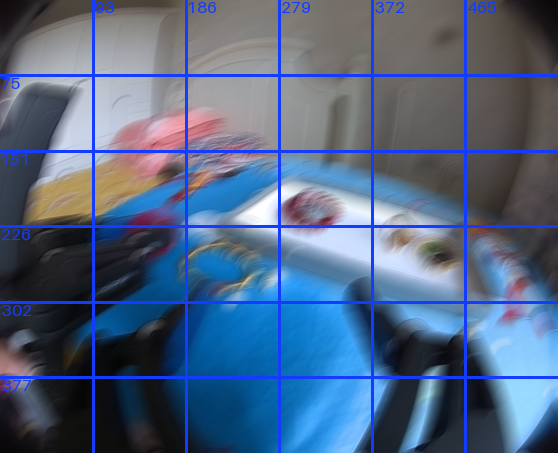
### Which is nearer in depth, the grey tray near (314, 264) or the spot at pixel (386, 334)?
spot at pixel (386, 334)

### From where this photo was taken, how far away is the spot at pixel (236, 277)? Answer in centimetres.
18.5

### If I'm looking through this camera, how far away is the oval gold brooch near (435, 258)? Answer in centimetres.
21.1

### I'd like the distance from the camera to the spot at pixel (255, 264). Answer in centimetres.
20.2

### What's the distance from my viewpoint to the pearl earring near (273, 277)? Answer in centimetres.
17.7

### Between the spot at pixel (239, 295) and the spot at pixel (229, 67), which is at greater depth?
spot at pixel (229, 67)

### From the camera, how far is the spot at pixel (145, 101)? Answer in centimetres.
152.5

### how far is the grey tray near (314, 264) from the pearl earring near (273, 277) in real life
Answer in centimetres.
3.6

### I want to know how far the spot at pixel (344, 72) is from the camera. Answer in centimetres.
70.3

